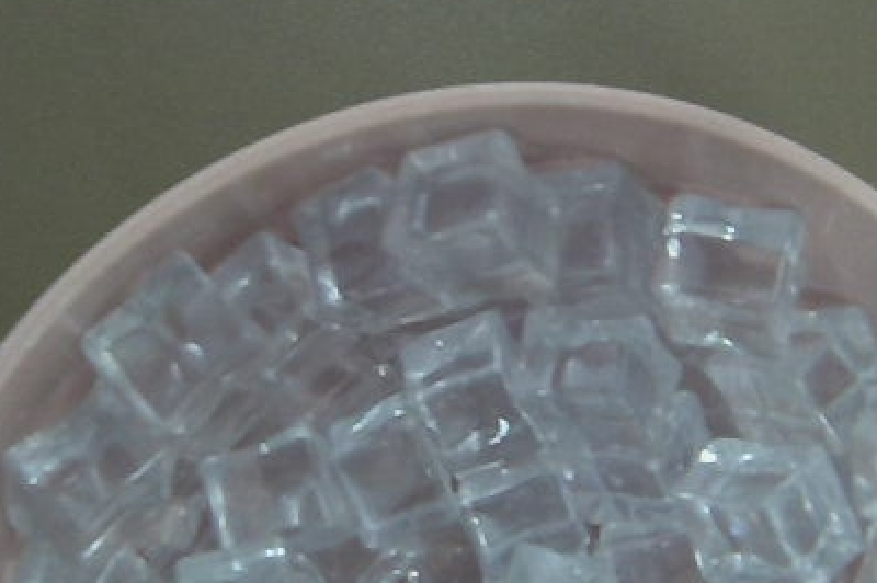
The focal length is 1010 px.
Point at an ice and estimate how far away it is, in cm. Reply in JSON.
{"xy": [470, 229], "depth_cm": 16.7}
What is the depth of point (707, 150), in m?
0.163
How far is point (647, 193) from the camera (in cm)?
18.1
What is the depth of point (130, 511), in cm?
18.1
